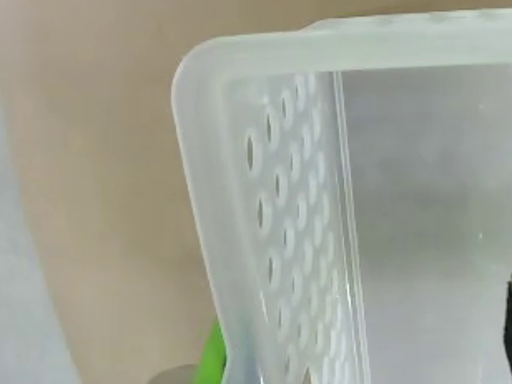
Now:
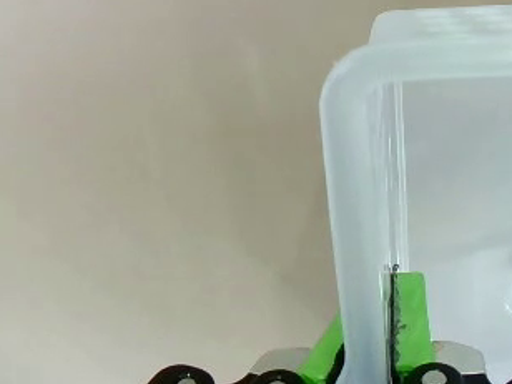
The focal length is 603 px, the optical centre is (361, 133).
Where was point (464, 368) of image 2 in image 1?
on the gripper
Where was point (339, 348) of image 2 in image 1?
on the gripper
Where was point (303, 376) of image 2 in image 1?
on the gripper
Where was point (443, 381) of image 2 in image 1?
on the gripper
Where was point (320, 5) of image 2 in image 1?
out of view
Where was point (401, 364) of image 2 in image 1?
on the gripper
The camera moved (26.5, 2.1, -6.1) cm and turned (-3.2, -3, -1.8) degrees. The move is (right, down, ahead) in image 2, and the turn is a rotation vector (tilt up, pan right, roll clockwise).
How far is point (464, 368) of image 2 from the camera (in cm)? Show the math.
In image 1: it moves with the camera, so can't triangulate
Depth by eye ≈ 10.7 cm
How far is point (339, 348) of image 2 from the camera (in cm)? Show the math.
In image 1: it moves with the camera, so can't triangulate
Depth by eye ≈ 11.4 cm
